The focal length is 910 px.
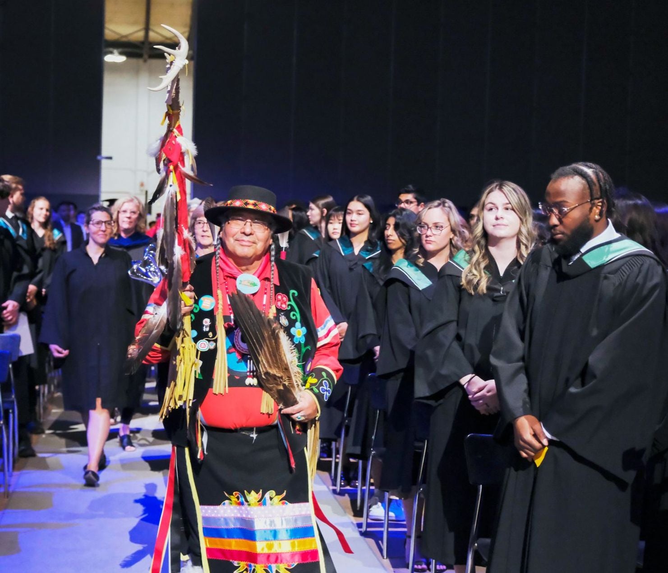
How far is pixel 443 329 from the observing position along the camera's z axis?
169 inches

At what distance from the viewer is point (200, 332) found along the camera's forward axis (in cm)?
365

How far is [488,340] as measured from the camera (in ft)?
13.6

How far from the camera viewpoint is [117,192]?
15906 millimetres

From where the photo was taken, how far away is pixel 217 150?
14148mm

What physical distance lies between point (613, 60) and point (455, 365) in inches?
464

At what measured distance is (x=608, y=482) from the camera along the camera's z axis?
3.11 metres

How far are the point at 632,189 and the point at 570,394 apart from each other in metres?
12.5

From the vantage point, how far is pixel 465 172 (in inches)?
575

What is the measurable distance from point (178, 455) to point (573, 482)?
5.19 ft

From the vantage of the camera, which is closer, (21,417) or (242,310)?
(242,310)

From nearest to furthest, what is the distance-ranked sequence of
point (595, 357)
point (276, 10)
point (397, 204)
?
point (595, 357) < point (397, 204) < point (276, 10)

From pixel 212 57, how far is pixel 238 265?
10.9 m

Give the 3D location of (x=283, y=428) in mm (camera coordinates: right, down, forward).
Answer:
(-202, 568, 3635)

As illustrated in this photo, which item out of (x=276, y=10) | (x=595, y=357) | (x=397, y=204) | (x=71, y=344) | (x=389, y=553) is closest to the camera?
(x=595, y=357)

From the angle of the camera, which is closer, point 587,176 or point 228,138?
point 587,176

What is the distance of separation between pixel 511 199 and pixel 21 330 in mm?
4705

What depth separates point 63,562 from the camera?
4973mm

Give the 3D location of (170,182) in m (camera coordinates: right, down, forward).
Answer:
(-0.62, -0.40, 3.46)

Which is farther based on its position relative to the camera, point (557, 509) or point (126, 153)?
point (126, 153)

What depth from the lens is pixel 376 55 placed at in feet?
46.9

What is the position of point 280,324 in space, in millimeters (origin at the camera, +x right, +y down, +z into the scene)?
(-219, 154, 3711)

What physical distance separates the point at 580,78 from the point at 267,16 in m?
5.07
